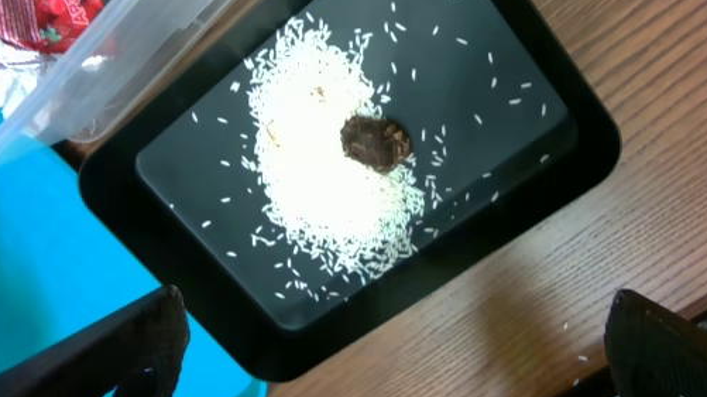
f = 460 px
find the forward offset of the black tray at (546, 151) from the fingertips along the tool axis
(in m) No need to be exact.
The black tray at (546, 151) is 0.19 m ahead.

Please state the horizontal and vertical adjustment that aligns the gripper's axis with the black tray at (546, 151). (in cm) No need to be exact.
Shift 9 cm right and 5 cm down.

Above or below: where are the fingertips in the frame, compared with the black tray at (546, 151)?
In the frame, the fingertips are below the black tray at (546, 151).

